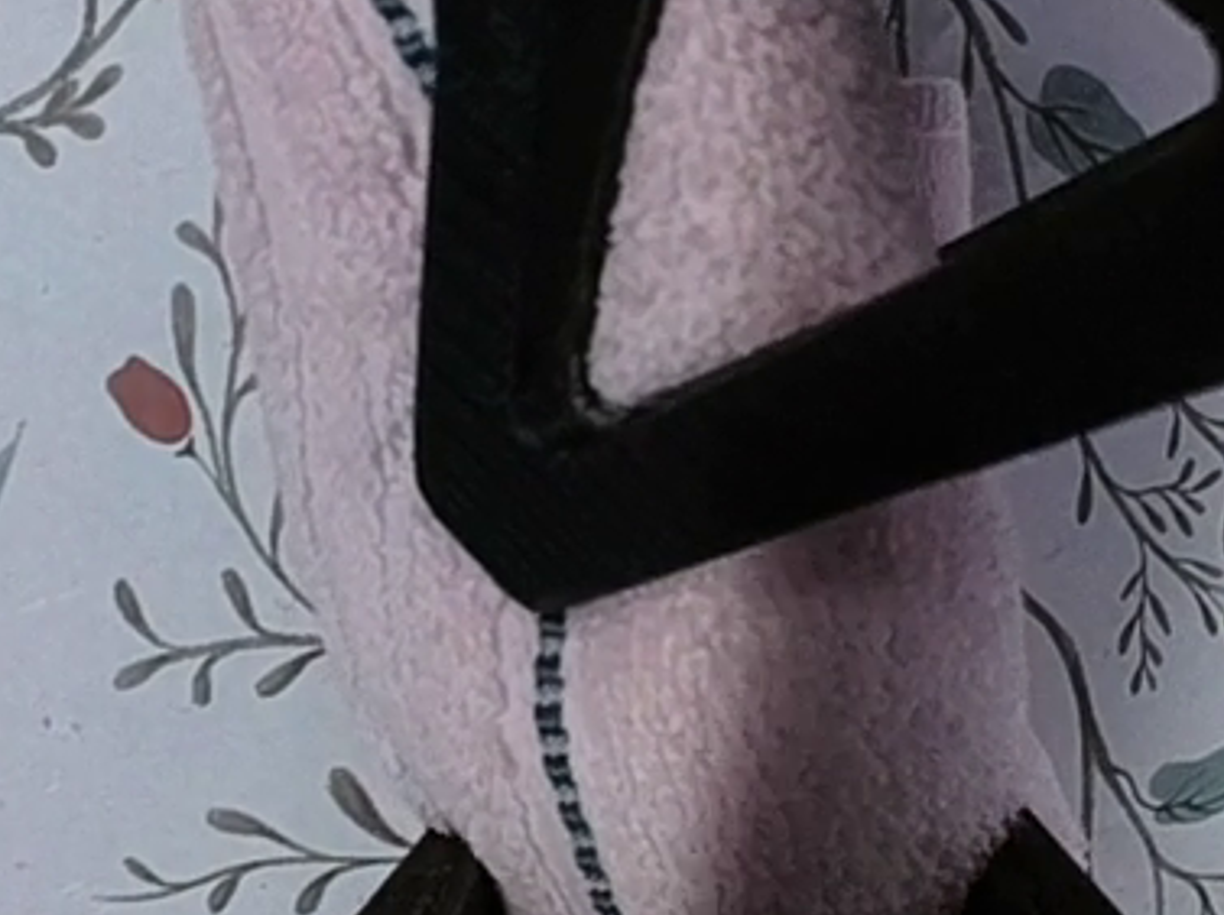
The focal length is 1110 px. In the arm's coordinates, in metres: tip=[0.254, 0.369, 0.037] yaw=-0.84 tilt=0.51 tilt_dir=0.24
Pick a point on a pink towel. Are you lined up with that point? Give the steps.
Pink towel: at (732, 780)
Spot straight below the gripper: (727, 865)
Error right in the picture ≈ -0.005 m
Error up in the picture ≈ 0.018 m
Picture right, in the arm's axes = (cos(yaw), sin(yaw)) = (cos(-0.84), sin(-0.84)) = (0.667, -0.745)
Picture up, in the arm's axes = (-sin(yaw), cos(yaw)) = (0.745, 0.667)
Move = error right × picture right + error up × picture up = -0.005 × (0.667, -0.745) + 0.018 × (0.745, 0.667) = (0.010, 0.016) m
Goal = tip + move = (0.254, 0.369) + (0.010, 0.016) = (0.264, 0.385) m
Distance to move = √(0.010² + 0.016²) = 0.019 m
Lined up (within 0.02 m)? 0.019 < 0.02, so yes
